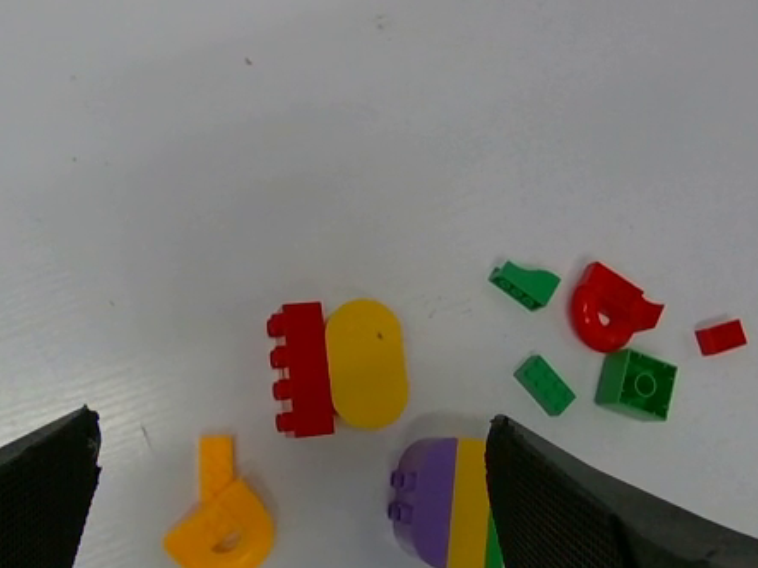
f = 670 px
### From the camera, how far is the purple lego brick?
32.2 centimeters

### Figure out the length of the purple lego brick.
5.4 centimeters

